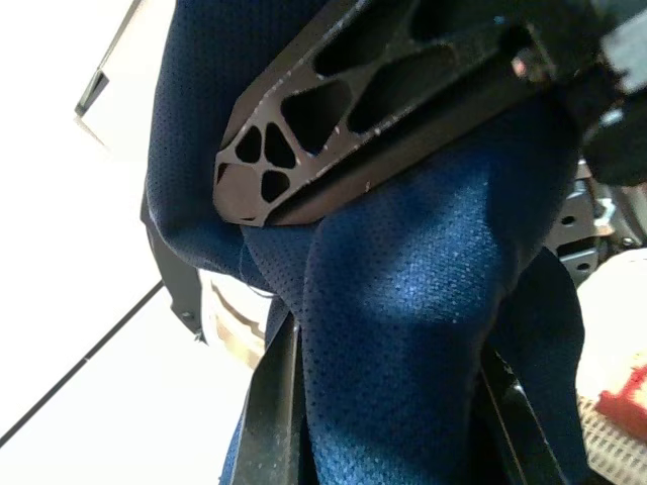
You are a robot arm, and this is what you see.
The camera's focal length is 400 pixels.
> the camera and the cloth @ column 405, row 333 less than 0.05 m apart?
no
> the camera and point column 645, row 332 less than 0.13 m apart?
no
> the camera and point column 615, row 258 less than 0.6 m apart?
yes
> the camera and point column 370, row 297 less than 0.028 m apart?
no
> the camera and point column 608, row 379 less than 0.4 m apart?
yes
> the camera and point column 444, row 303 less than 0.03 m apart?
no
